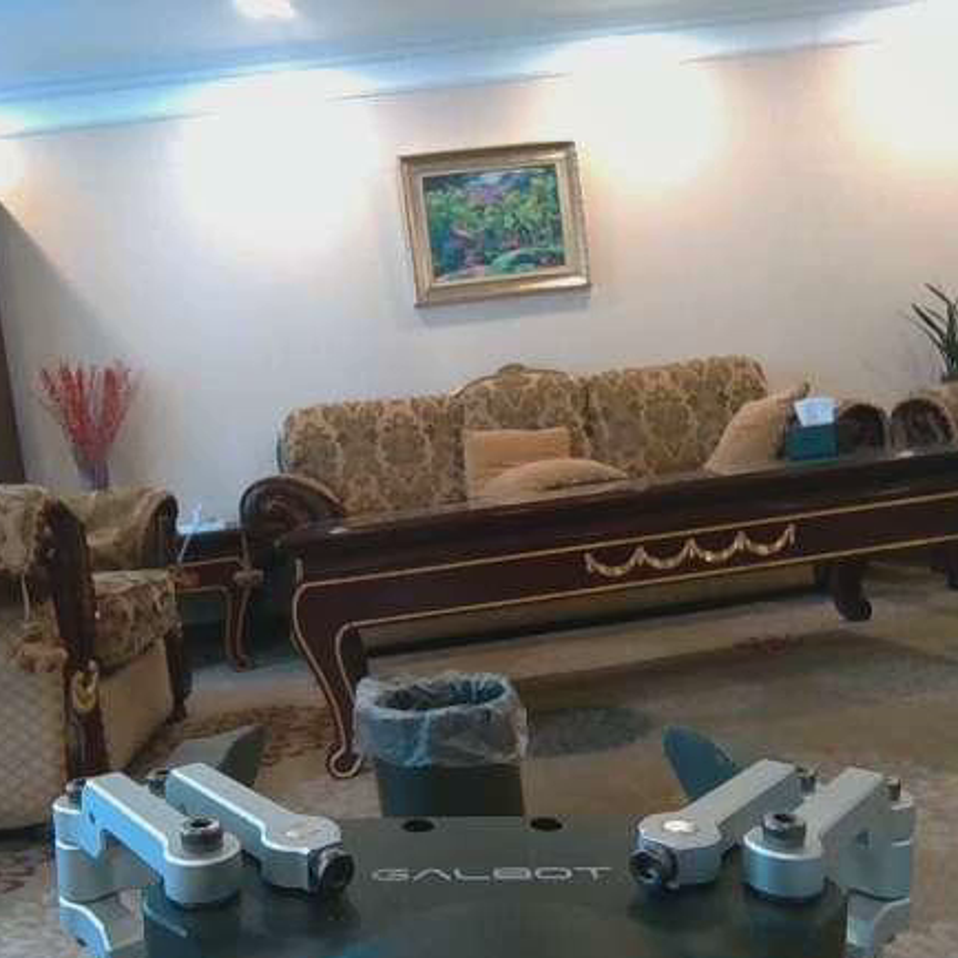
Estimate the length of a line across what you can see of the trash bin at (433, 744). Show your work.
Actual size ≈ 24.4 cm
Edge pixels: (357, 744), (525, 744)
Apparent size = 525 - 357 = 168 px
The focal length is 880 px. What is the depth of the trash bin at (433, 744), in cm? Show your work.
Distance = focal length · actual size / apparent size = 880 · 24.4 / 168 = 127.8 cm
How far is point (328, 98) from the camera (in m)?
3.845
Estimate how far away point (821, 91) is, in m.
3.972
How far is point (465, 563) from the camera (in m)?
1.803
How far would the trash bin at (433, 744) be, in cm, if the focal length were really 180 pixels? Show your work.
Distance = focal length · actual size / apparent size = 180 · 24.4 / 168 = 26.1 cm
